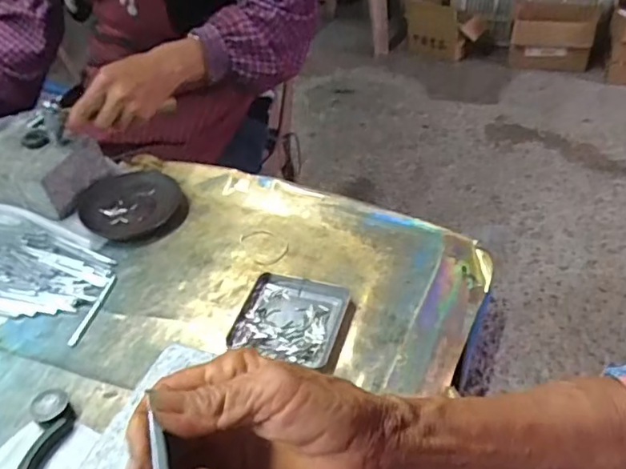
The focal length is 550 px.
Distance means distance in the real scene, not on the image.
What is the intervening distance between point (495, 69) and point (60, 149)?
1.78 metres

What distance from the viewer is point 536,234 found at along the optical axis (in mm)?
1364

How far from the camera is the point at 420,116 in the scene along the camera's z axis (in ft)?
6.29

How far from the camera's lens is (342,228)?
0.62m

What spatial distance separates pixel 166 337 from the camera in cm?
52.2

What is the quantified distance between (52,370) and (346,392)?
0.36 metres

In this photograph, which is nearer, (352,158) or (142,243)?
(142,243)

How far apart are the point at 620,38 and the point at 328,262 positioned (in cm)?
170.3

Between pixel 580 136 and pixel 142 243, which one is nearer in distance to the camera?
pixel 142 243

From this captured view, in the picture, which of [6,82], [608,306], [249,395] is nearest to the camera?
[249,395]

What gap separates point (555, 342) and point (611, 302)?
0.18 m

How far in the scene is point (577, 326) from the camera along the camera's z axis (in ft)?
3.79

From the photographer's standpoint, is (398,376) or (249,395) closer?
(249,395)

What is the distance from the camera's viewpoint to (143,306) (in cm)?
55.9

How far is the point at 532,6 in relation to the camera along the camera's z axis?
2104 mm

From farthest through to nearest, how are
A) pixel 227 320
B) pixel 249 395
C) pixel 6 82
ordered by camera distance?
pixel 6 82 > pixel 227 320 > pixel 249 395

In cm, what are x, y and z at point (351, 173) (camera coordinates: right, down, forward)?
(11.9, -19.2, 172.1)

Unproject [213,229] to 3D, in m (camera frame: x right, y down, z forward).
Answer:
(-0.117, -0.006, 0.643)

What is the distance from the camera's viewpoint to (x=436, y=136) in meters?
1.78

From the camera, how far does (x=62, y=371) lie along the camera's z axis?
50.5cm

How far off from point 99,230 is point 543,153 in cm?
134.8

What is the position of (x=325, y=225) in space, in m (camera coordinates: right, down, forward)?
(0.014, -0.010, 0.624)

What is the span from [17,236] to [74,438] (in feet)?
0.99
